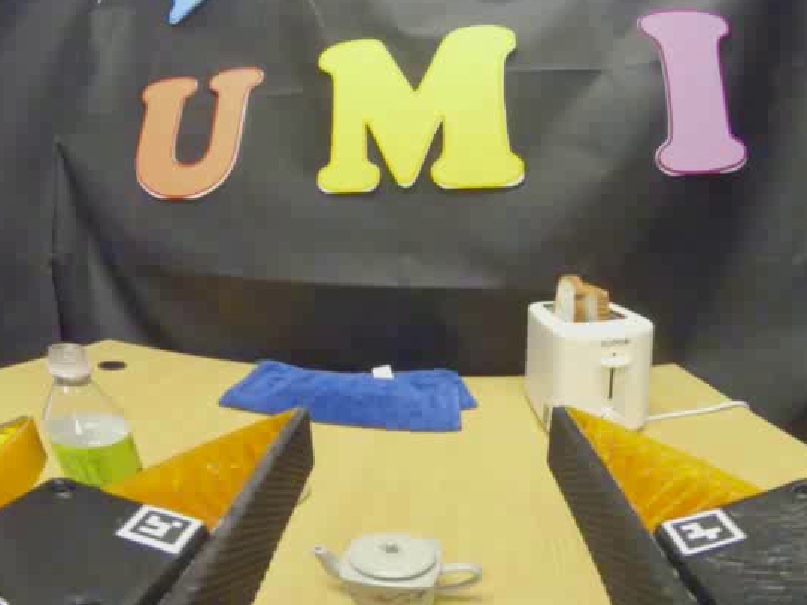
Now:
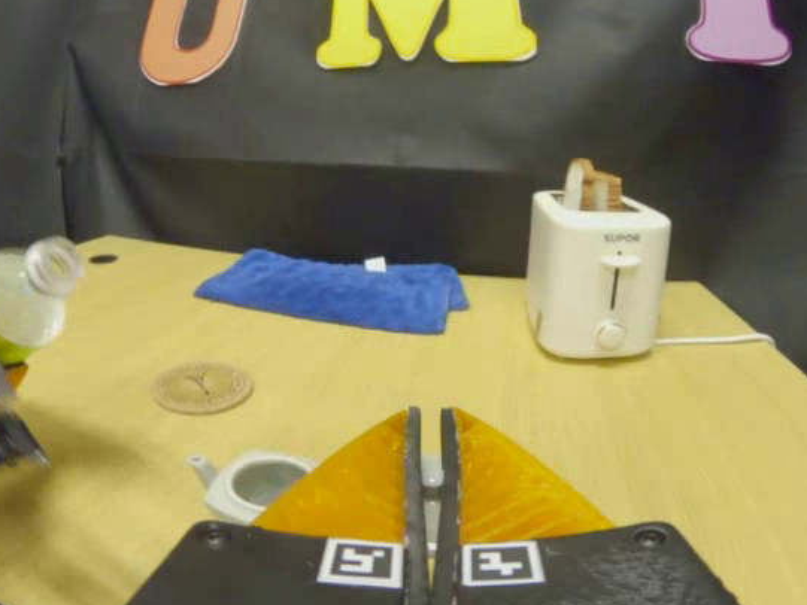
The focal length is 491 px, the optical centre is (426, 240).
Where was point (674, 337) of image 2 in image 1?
[662, 413]
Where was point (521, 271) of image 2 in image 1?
[519, 370]
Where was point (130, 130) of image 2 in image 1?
[127, 239]
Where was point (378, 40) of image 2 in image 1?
[376, 167]
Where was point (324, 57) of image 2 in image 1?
[325, 182]
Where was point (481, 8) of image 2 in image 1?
[472, 138]
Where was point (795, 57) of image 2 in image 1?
[752, 161]
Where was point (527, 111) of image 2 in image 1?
[516, 230]
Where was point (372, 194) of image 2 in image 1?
[375, 307]
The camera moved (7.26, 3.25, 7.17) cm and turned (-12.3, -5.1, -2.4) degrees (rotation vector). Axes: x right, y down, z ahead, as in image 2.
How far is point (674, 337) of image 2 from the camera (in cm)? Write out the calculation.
Same point in image 1: (662, 413)
Lens distortion: too large to triangulate
Estimated depth ≈ 51.8 cm
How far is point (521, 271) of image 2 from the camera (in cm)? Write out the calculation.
Same point in image 1: (519, 370)
Lens distortion: too large to triangulate
Estimated depth ≈ 75.9 cm
